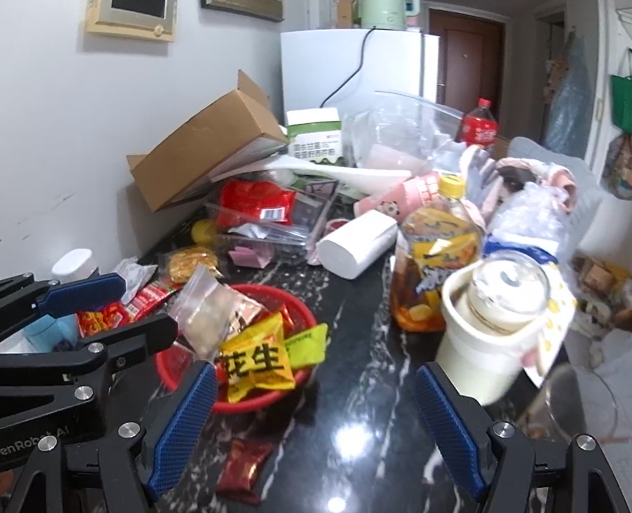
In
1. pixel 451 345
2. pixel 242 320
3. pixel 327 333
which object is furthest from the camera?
pixel 327 333

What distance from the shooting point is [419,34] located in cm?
75.6

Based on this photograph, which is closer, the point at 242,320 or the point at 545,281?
the point at 545,281

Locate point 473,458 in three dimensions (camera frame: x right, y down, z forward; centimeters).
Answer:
(4.1, 5.1, 6.1)

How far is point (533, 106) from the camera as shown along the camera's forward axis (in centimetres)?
222.4

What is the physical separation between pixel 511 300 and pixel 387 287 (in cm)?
25.6

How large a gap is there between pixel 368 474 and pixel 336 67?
1.027 metres

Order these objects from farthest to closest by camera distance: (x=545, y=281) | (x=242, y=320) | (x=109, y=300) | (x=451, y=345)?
(x=242, y=320) → (x=451, y=345) → (x=545, y=281) → (x=109, y=300)

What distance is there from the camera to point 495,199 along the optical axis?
0.566 metres

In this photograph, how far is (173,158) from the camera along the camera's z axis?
0.447m

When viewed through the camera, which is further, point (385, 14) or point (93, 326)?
point (385, 14)

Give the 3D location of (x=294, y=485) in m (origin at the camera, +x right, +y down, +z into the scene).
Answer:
(-0.020, 0.210, 0.233)

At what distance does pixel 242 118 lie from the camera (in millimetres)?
427

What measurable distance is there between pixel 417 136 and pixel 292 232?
320 mm

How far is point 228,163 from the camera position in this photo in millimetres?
491

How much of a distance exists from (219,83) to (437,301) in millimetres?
776

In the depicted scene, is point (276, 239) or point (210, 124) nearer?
point (210, 124)

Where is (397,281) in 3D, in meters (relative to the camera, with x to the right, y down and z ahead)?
(0.100, 0.031, 0.377)

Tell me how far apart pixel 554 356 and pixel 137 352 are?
440mm

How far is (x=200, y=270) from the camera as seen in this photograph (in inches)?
12.72

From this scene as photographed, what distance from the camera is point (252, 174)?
1.945ft

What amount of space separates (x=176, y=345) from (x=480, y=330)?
0.305 m

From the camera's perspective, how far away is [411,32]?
0.758m
